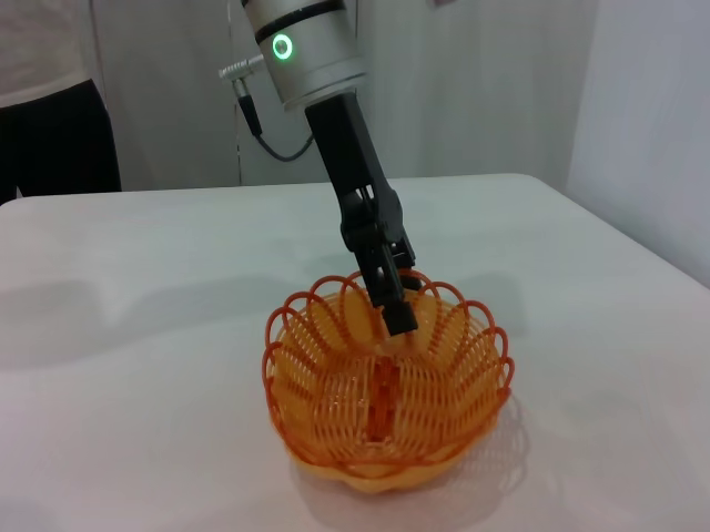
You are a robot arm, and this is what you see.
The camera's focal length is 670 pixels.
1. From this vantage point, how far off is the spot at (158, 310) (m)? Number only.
0.507
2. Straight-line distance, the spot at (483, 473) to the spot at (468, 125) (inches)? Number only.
31.4
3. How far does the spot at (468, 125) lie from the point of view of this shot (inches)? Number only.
42.8
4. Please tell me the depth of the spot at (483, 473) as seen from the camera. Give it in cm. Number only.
37.3
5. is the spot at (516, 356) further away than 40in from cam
No
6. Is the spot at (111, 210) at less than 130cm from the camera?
Yes
